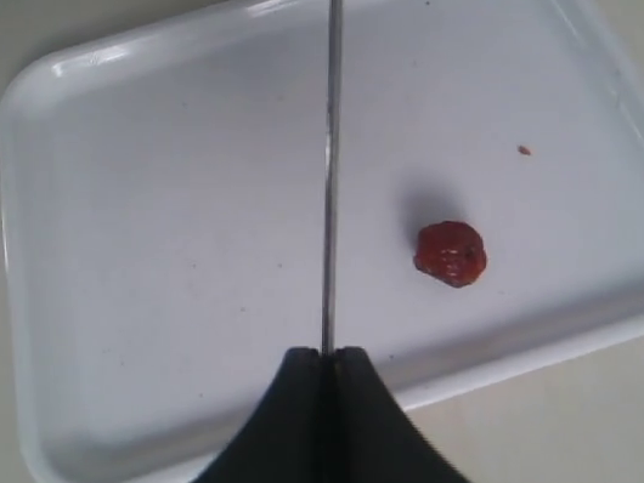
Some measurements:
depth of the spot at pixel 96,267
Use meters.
0.248 m
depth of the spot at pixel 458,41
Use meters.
0.270 m
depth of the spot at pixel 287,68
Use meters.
0.275 m
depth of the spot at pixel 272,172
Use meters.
0.255 m
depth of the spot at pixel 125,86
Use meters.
0.281 m
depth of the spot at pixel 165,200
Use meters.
0.256 m
